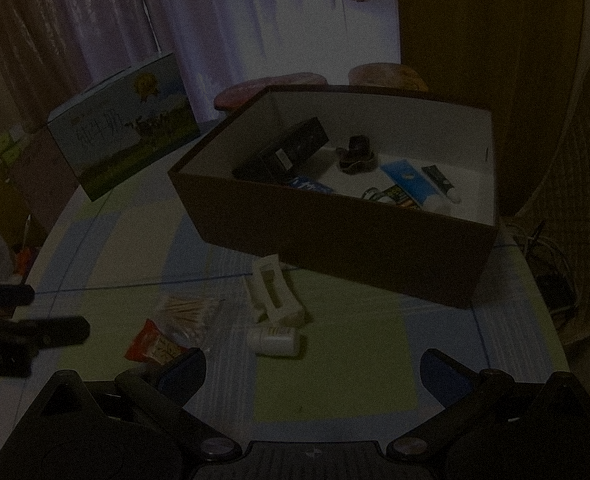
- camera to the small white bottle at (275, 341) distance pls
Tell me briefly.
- 29.3cm, roughly.
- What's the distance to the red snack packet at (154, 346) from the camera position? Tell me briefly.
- 30.3cm.
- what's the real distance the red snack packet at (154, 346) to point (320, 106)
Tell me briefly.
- Looks like 40.4cm.
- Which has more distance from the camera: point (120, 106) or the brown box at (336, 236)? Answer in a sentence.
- Point (120, 106) is deeper.
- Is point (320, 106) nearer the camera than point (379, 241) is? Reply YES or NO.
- NO
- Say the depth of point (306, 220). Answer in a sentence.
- The depth is 30.9cm.
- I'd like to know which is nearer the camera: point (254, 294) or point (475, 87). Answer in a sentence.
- Point (254, 294) is the nearer one.
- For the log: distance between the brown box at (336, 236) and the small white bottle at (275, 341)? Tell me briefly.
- roughly 11.2cm
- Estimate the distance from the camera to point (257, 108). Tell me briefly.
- Approximately 48.2cm.
